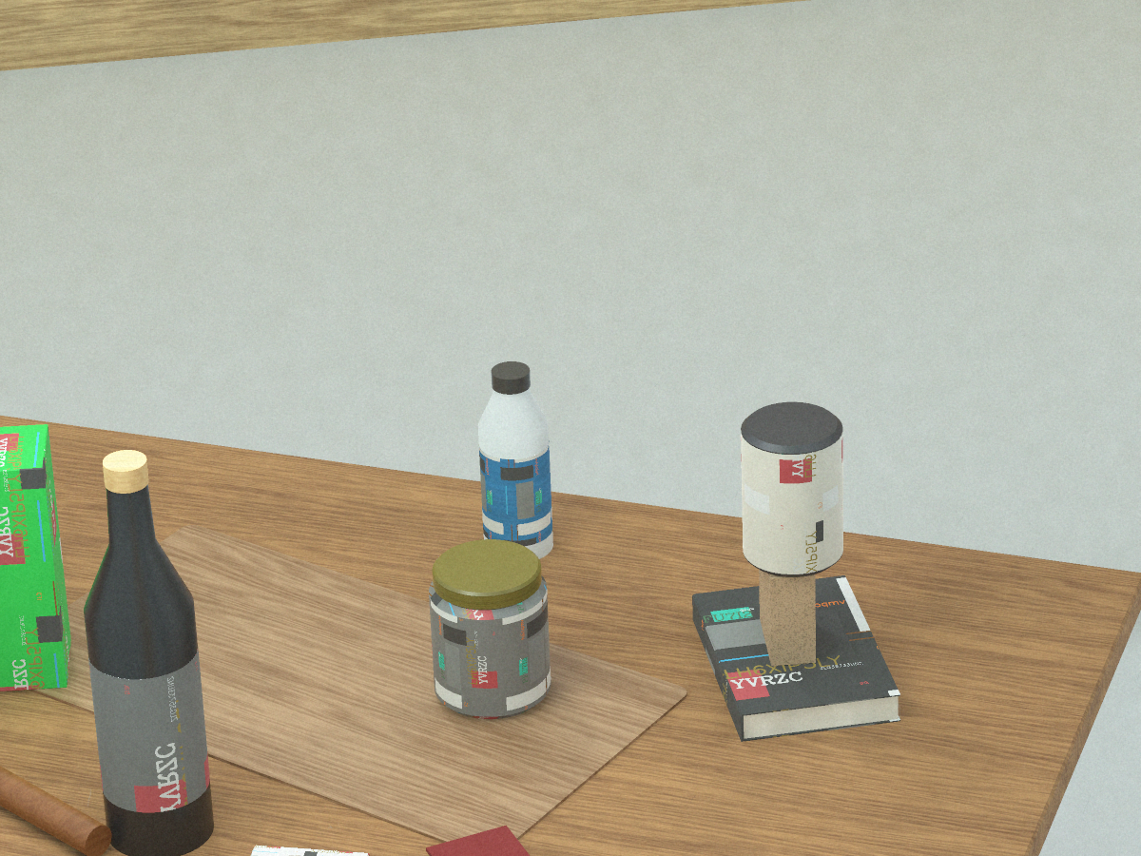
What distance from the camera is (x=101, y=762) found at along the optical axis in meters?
2.98

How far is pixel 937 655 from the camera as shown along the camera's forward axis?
10.474 feet

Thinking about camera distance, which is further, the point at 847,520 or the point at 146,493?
the point at 847,520

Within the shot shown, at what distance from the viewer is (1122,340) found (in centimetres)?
507.6

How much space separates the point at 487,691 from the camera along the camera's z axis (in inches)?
122.59

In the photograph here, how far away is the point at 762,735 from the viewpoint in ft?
10.18

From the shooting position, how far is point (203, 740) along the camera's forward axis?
2979 millimetres

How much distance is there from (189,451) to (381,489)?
177 millimetres

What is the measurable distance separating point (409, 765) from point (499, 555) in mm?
169

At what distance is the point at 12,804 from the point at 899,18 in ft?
10.30

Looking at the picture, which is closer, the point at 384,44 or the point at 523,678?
the point at 523,678

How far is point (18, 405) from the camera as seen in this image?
5028 mm

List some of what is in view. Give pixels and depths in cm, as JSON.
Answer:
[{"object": "can", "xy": [792, 489], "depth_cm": 306.6}, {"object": "box", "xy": [788, 618], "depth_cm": 312.5}]

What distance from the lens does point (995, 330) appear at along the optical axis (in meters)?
5.11

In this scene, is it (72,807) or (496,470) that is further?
(496,470)

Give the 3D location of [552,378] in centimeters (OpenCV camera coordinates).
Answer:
(-2.1, -5.9, 504.2)

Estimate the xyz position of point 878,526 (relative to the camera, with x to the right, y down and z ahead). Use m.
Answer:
(0.341, 0.109, 4.712)

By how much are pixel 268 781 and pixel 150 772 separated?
140 mm
